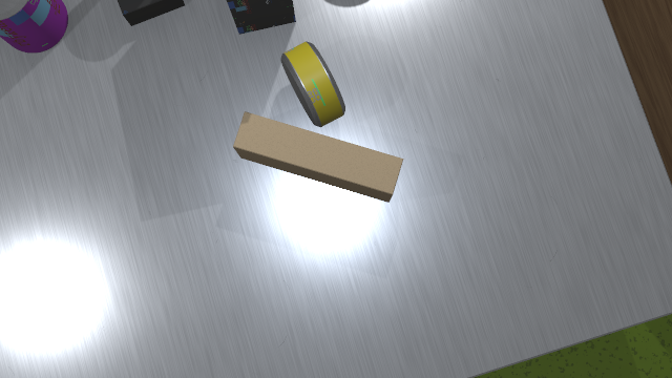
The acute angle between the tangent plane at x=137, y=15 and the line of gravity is 1°.
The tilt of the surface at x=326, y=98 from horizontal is 39°.
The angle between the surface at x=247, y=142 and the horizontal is 0°.
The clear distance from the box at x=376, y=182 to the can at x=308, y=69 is 1.2cm.
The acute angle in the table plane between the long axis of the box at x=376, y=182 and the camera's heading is 71°.
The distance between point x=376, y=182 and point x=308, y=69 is 12.9cm.
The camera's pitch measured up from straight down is 8°.
